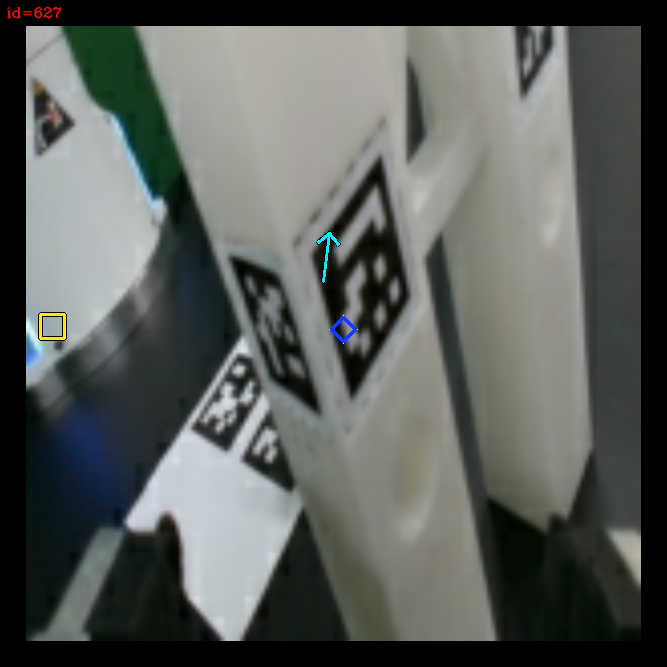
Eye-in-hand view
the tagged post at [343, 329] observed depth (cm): 8
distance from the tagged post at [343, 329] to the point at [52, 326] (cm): 45
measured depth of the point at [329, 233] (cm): 8
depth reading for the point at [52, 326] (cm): 43
